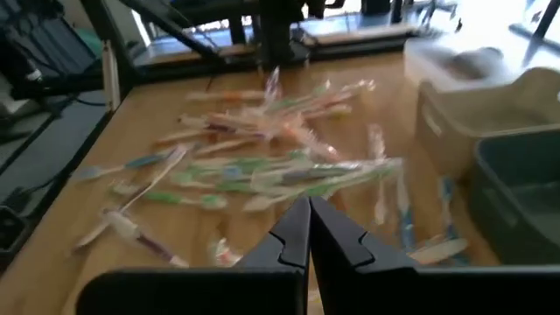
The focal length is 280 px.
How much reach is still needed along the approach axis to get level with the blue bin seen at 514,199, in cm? approx. 12 centimetres
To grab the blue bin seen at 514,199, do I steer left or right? right
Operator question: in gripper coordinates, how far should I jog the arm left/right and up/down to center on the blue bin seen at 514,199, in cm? right: 19 centimetres, down: 6 centimetres
